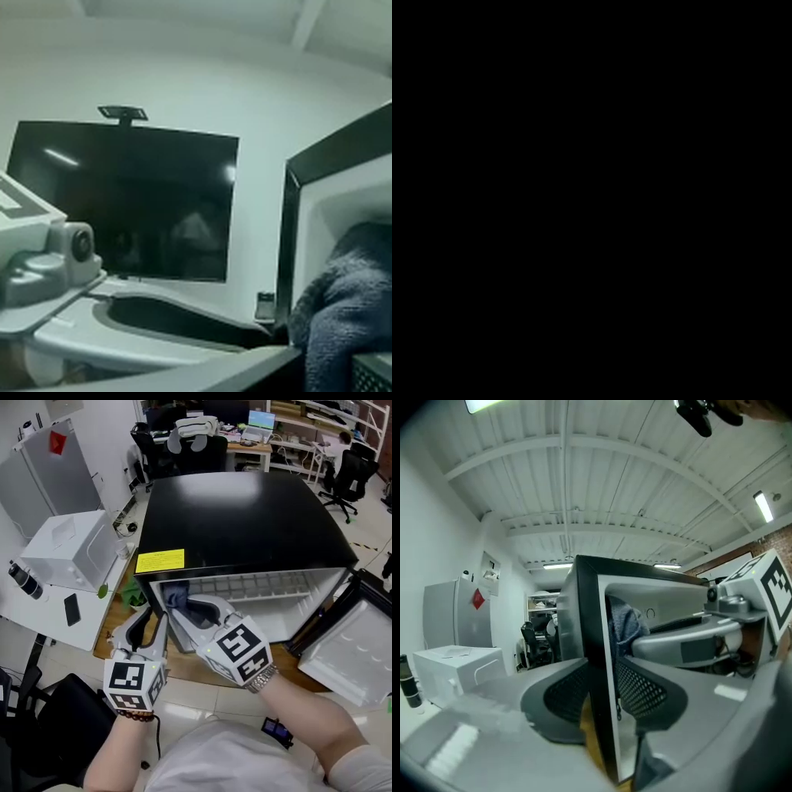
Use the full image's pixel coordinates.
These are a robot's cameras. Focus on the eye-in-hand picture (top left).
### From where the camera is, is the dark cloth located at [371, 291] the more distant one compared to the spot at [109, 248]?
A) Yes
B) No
B) No

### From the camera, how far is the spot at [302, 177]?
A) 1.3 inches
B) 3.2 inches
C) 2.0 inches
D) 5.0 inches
D) 5.0 inches

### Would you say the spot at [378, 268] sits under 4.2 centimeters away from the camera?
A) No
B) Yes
A) No

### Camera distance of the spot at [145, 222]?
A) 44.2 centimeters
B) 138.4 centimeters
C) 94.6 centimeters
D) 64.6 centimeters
B) 138.4 centimeters

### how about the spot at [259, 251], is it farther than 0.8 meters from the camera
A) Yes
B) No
A) Yes

